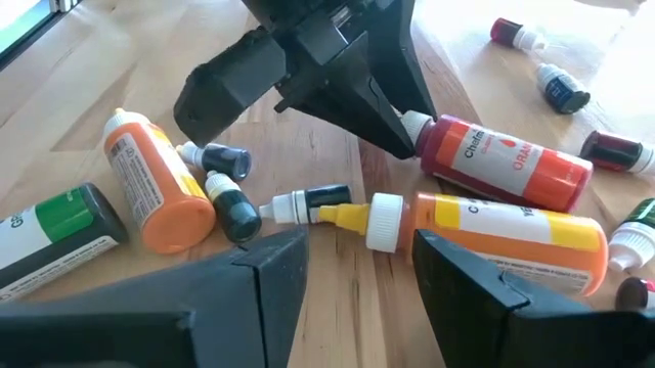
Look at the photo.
[request] Sweeping your eyes across this photo in one direction, from which side, right or left, should you start so that the orange bottle @ (174, 214) is seen before the red bottle @ (519, 173)?
[reply] left
[request] If the gripper were directly over the red bottle @ (519, 173) but should be over the orange bottle @ (174, 214), which way should it shift to correct the error, right or left?
[reply] left
